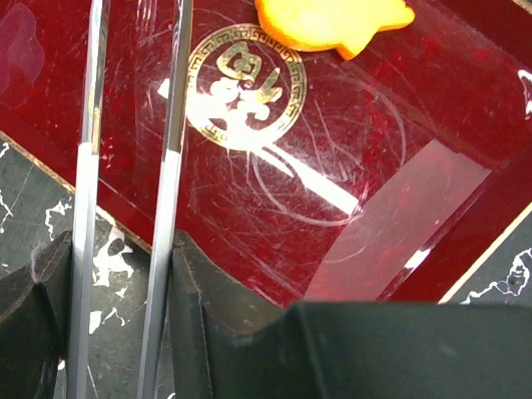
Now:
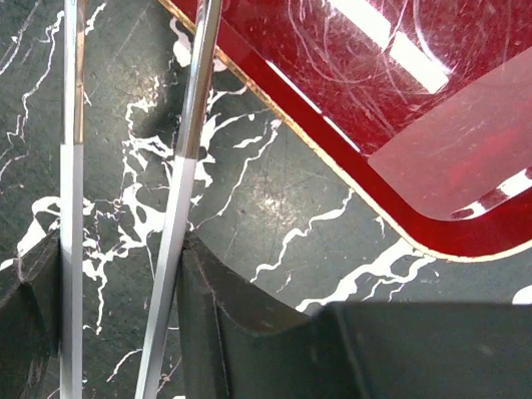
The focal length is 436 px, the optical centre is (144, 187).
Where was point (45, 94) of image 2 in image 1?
out of view
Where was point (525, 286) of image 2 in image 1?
hidden
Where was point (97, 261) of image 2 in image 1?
hidden
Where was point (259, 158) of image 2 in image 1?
hidden
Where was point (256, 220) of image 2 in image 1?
hidden
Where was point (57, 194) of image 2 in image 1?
out of view
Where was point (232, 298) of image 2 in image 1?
on the gripper
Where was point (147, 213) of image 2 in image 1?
hidden
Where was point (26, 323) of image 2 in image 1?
on the gripper
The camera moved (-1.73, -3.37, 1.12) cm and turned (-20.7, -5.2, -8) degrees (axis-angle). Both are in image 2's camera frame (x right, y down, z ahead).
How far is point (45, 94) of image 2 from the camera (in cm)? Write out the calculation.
Match in image 1: out of view, so can't triangulate
Depth by eye: about 20.2 cm
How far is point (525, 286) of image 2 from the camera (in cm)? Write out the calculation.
Match in image 1: hidden, so can't triangulate
Depth by eye: about 18.8 cm
